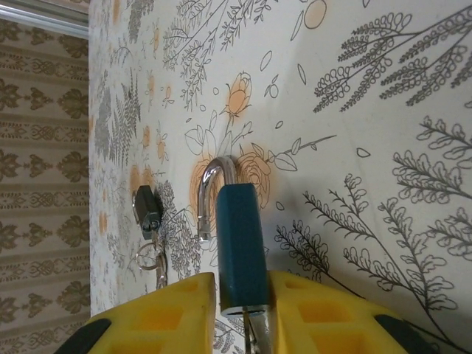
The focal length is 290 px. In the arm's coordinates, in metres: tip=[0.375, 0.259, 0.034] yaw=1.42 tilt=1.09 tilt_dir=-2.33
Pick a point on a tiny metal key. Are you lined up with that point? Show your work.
Tiny metal key: at (161, 271)
Going straight down, the gripper lands at: (286, 277)
Offset right in the picture ≈ -0.127 m
Offset up in the picture ≈ -0.020 m, after correcting for the viewing angle (in raw pixels, the point is above the landing spot)
Picture right, in the arm's axes = (cos(yaw), sin(yaw)) = (cos(1.42), sin(1.42)) = (0.150, 0.989)
Picture up, in the arm's axes = (-sin(yaw), cos(yaw)) = (-0.989, 0.150)
Move = offset right × picture right + offset up × picture up = -0.127 × (0.150, 0.989) + (-0.020) × (-0.989, 0.150) = (0.001, -0.129) m
Goal = tip + move = (0.375, 0.259) + (0.001, -0.129) = (0.376, 0.130) m
Distance to move = √(0.001² + (-0.129)²) = 0.129 m
Lined up (within 0.02 m)? 0.129 ≥ 0.02, so no
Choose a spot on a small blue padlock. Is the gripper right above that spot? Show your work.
Small blue padlock: at (240, 236)
Going straight down, the gripper lands at: (286, 277)
Offset right in the picture ≈ 0.011 m, after correcting for the viewing angle (in raw pixels, the point is left of the landing spot)
Offset up in the picture ≈ 0.018 m
Picture right, in the arm's axes = (cos(yaw), sin(yaw)) = (cos(1.42), sin(1.42)) = (0.150, 0.989)
Picture up, in the arm's axes = (-sin(yaw), cos(yaw)) = (-0.989, 0.150)
Move = offset right × picture right + offset up × picture up = 0.011 × (0.150, 0.989) + 0.018 × (-0.989, 0.150) = (-0.016, 0.014) m
Goal = tip + move = (0.375, 0.259) + (-0.016, 0.014) = (0.359, 0.273) m
Distance to move = √((-0.016)² + 0.014²) = 0.021 m
Lined up (within 0.02 m)? 0.021 ≥ 0.02, so no
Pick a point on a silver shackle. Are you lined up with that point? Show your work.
Silver shackle: at (210, 192)
Going straight down, the gripper lands at: (286, 277)
Offset right in the picture ≈ -0.050 m
Offset up in the picture ≈ 0.033 m
Picture right, in the arm's axes = (cos(yaw), sin(yaw)) = (cos(1.42), sin(1.42)) = (0.150, 0.989)
Picture up, in the arm's axes = (-sin(yaw), cos(yaw)) = (-0.989, 0.150)
Move = offset right × picture right + offset up × picture up = -0.050 × (0.150, 0.989) + 0.033 × (-0.989, 0.150) = (-0.040, -0.044) m
Goal = tip + move = (0.375, 0.259) + (-0.040, -0.044) = (0.335, 0.215) m
Distance to move = √((-0.040)² + (-0.044)²) = 0.059 m
Lined up (within 0.02 m)? 0.059 ≥ 0.02, so no
